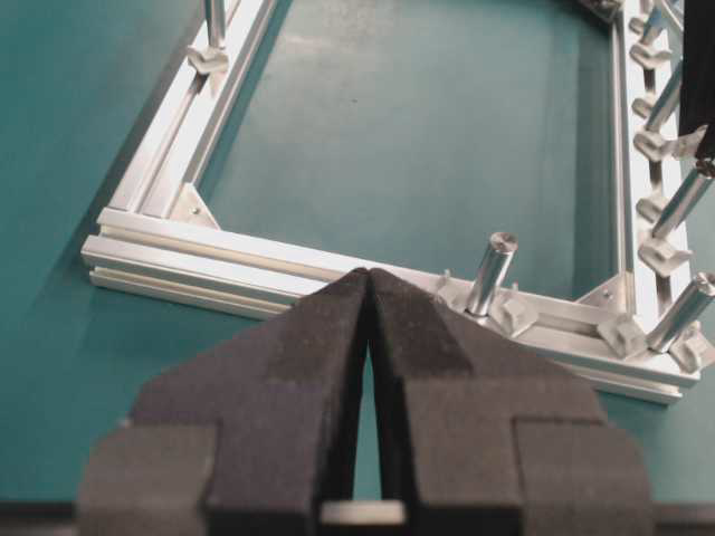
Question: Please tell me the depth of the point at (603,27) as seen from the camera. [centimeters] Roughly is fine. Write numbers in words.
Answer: Fifty-two centimetres.

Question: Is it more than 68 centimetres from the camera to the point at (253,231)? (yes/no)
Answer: No.

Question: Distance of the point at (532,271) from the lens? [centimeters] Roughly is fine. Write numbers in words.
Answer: Thirty-nine centimetres.

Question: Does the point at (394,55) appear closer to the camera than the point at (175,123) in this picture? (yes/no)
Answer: No.

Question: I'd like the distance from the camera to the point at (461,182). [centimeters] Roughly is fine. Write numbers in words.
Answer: Forty-two centimetres.

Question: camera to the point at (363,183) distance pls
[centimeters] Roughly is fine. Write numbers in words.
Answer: Forty-two centimetres.

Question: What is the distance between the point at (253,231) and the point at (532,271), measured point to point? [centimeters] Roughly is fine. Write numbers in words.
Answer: Fifteen centimetres.

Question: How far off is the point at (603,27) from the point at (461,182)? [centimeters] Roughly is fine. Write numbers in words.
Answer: Twenty centimetres.

